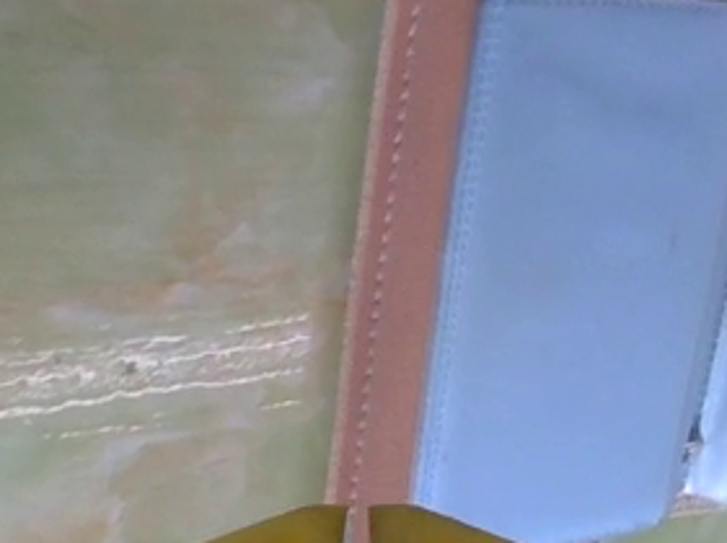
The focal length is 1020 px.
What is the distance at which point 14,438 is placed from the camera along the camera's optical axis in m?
0.135

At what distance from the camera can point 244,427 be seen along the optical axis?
153 millimetres

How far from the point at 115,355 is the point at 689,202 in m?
0.093

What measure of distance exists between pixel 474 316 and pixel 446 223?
1.6cm

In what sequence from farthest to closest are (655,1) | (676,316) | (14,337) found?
(676,316), (655,1), (14,337)

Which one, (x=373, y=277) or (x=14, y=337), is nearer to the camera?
(x=14, y=337)

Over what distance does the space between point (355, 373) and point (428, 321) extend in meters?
0.014

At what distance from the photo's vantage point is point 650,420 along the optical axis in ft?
0.588

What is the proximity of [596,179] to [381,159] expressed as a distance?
34 mm

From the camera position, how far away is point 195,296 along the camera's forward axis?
0.141m

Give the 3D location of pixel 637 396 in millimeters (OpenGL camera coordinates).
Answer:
(46, -21, -175)

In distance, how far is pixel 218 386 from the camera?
14.8 centimetres

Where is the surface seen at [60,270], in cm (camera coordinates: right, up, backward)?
(-3.9, 0.0, -13.0)

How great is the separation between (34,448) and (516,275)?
73 mm

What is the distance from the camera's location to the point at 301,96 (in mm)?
138

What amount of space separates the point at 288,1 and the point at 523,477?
8.8cm

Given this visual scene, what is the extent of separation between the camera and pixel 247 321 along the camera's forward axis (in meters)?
0.146

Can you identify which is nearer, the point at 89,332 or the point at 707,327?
the point at 89,332

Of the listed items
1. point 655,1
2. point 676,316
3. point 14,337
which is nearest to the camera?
point 14,337

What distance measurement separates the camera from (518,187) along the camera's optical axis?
15.1 centimetres

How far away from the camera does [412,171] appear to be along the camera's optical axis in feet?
0.487

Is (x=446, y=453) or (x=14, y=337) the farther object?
(x=446, y=453)

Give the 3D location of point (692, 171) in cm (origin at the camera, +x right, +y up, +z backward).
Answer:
(5.3, 1.6, -16.3)
